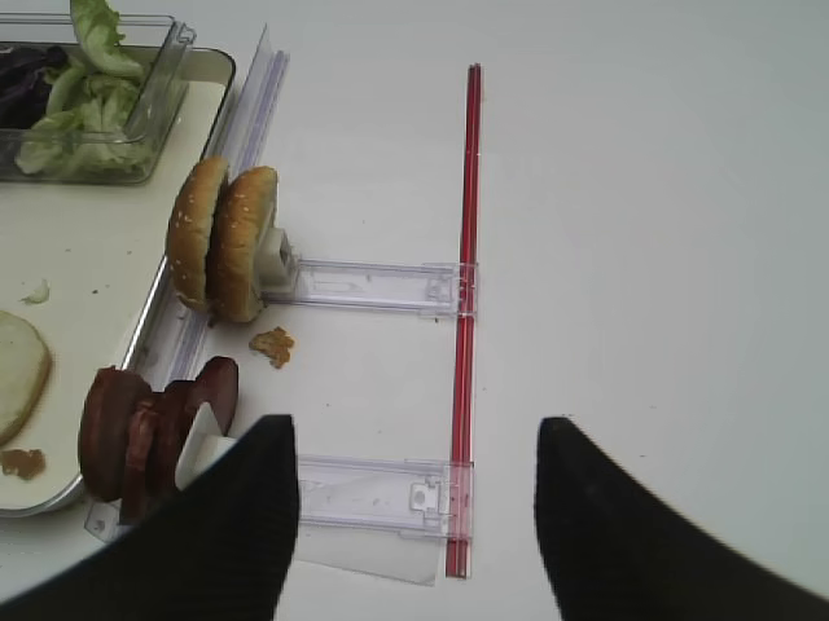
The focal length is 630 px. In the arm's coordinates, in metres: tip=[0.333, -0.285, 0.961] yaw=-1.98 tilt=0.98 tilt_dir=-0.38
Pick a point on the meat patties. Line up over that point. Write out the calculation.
Meat patties: pixel (149, 419)
Where the gripper would land: below the image
Offset right in the image ≈ -0.126 m
Offset up in the image ≈ 0.075 m
Image right, in the arm's axes = (cos(yaw), sin(yaw)) = (cos(-1.98), sin(-1.98)) = (-0.398, -0.917)
Image up, in the arm's axes = (-sin(yaw), cos(yaw)) = (0.917, -0.398)
Move = offset right × image right + offset up × image up = -0.126 × (-0.398, -0.917) + 0.075 × (0.917, -0.398) = (0.119, 0.086) m
New position = tip + move = (0.333, -0.285) + (0.119, 0.086) = (0.452, -0.199) m
Distance to move = √(0.119² + 0.086²) = 0.147 m
Already lined up (within 0.02 m)? 0.147 ≥ 0.02, so no
